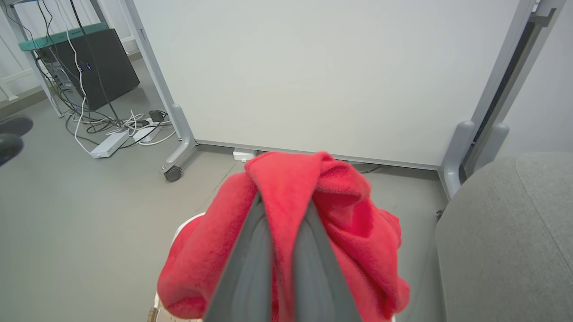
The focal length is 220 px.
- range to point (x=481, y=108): 52.8 cm
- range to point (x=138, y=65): 233.8 cm
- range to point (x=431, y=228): 59.3 cm
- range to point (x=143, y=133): 114.3 cm
